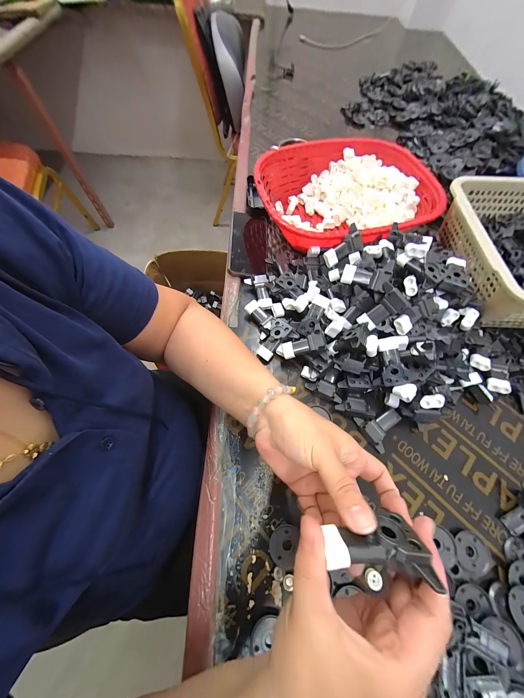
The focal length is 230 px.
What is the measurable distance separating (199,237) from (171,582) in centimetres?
158.0

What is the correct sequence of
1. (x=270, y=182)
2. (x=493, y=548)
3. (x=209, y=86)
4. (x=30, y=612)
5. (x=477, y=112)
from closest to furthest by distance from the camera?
1. (x=30, y=612)
2. (x=493, y=548)
3. (x=270, y=182)
4. (x=477, y=112)
5. (x=209, y=86)

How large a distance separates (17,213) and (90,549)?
0.872 feet

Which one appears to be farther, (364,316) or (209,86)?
(209,86)

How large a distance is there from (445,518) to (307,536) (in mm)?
273

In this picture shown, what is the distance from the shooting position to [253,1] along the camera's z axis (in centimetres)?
106.8

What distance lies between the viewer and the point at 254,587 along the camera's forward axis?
265mm

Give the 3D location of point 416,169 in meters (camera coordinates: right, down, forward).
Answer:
(0.320, -0.373, 0.470)

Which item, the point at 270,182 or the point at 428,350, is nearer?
the point at 428,350

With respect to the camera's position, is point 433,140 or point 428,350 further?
point 433,140

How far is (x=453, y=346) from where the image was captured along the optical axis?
0.338 m

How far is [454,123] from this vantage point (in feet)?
2.091

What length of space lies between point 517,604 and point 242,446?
1.177 feet

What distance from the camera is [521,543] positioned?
28.8 centimetres

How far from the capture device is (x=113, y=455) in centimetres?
20.6

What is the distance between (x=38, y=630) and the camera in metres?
0.148

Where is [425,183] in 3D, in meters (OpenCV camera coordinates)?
(0.331, -0.336, 0.459)

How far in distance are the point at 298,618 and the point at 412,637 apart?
6.6cm

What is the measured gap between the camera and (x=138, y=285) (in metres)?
0.269

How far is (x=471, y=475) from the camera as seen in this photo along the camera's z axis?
323 millimetres

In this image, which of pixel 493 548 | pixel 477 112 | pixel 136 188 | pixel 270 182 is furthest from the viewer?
pixel 136 188

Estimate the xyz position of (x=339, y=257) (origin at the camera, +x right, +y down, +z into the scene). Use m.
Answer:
(0.127, -0.150, 0.371)

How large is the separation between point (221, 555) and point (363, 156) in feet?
2.474
